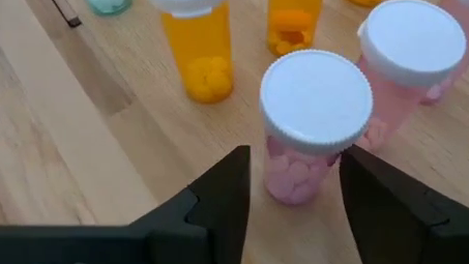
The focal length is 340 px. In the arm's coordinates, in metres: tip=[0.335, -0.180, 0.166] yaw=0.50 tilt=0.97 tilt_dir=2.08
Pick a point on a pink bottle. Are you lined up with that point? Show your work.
Pink bottle: at (313, 125)
Where the gripper would land if lowered straight down: (298, 158)
Offset right in the image ≈ 0.001 m
Offset up in the image ≈ -0.009 m (measured parallel to the ground, though from here the point appears above the landing spot)
Image right, in the arm's axes = (cos(yaw), sin(yaw)) = (cos(0.50), sin(0.50)) = (0.878, 0.479)
Image up, in the arm's axes = (-sin(yaw), cos(yaw)) = (-0.479, 0.878)
Move = offset right * image right + offset up * image up = 0.001 * (0.878, 0.479) + (-0.009) * (-0.479, 0.878) = (0.005, -0.007) m
Target = tip + move = (0.335, -0.180) + (0.005, -0.007) = (0.340, -0.187) m
Length of the move = sqrt(0.005^2 + (-0.007)^2) = 0.009 m
Lined up (within 0.02 m)? 0.009 < 0.02, so yes
